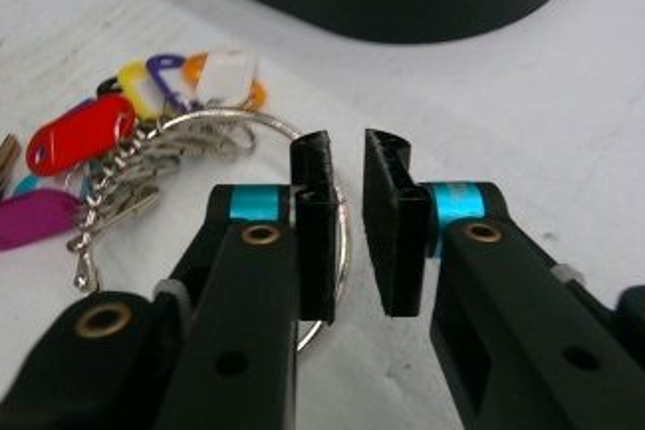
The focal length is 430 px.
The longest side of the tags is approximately four centimetres.
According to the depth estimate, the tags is fifteen centimetres from the camera.
